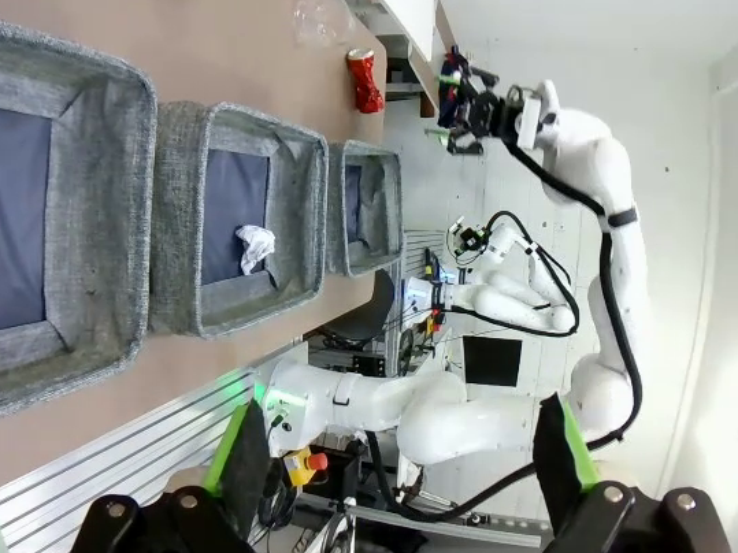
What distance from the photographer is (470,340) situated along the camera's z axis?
305.0cm

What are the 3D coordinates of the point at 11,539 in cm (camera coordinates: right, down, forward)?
(-41.4, 30.2, 40.5)

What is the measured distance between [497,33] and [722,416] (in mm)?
3088

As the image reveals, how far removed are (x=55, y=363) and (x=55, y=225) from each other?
0.109 metres

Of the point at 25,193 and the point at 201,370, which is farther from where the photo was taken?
the point at 201,370

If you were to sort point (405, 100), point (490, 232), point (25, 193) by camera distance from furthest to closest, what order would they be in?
1. point (405, 100)
2. point (490, 232)
3. point (25, 193)

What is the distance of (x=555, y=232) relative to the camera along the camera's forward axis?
350.0 centimetres

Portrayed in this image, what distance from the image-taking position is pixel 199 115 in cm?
40.0

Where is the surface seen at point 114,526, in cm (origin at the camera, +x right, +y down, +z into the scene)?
(-5.2, 5.1, 8.3)

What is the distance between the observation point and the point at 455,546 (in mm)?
3326

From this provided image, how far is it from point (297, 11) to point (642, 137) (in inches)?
130.66

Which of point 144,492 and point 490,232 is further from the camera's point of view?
point 490,232

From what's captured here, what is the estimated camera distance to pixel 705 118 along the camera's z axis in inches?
116.45

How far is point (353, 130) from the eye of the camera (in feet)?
3.135

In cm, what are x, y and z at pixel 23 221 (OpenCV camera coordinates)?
(-26.1, -4.3, 31.1)

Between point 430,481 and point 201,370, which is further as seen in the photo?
point 430,481

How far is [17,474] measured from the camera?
1.010 ft

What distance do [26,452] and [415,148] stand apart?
147.93 inches

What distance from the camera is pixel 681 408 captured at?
3.264 m

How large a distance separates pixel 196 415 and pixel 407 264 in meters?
1.524

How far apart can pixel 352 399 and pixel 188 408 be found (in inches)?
12.93

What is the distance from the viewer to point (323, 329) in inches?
62.88

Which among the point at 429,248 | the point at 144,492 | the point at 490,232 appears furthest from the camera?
the point at 429,248
